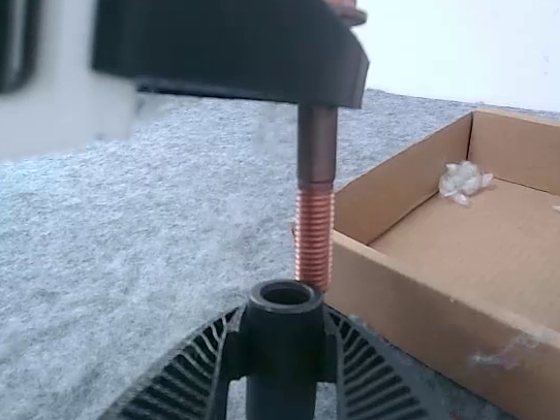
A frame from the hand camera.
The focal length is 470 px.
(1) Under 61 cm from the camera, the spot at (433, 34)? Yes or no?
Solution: yes
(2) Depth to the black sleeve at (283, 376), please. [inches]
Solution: 4.5 in
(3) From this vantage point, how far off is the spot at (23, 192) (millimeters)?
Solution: 367 mm
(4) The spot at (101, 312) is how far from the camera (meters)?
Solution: 0.238 m
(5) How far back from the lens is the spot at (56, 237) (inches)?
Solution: 12.0 in
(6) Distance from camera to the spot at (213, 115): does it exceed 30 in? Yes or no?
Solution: no
